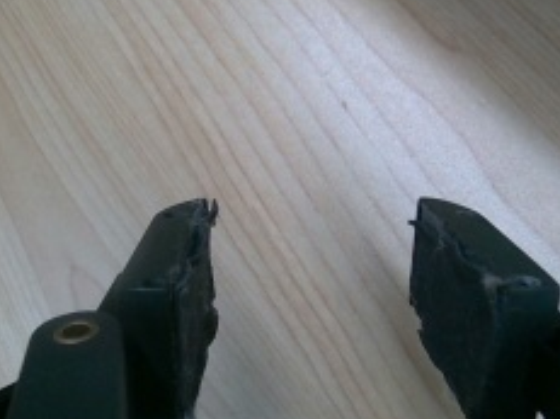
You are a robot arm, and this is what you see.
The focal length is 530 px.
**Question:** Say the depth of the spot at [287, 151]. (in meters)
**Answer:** about 0.154 m

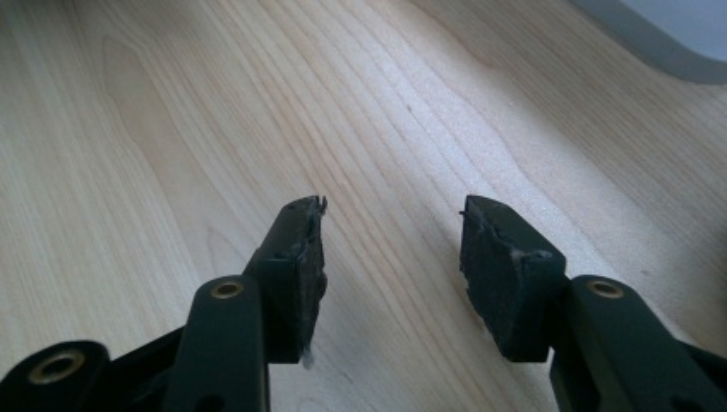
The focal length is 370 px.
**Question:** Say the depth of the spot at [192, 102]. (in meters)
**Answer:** about 0.172 m

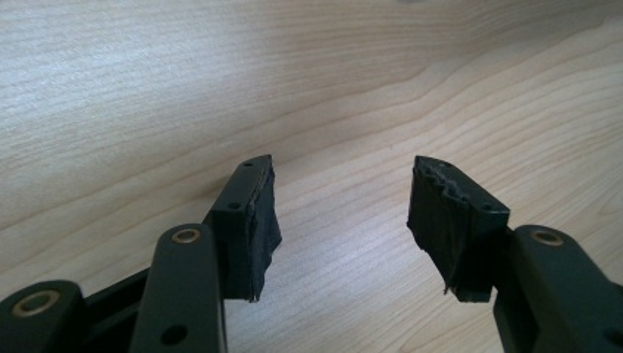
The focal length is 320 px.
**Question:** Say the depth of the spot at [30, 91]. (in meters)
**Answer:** about 0.090 m

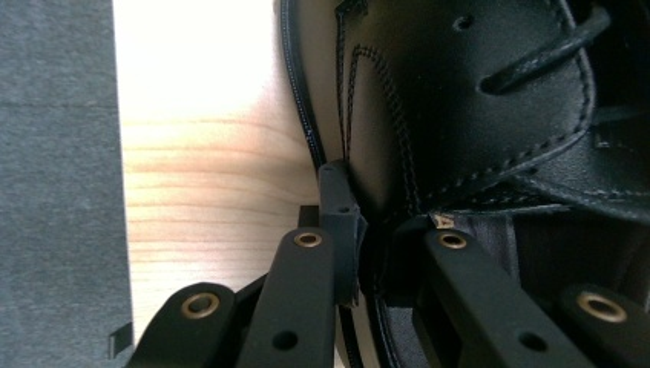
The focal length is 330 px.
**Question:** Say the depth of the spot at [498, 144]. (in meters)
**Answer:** about 0.069 m

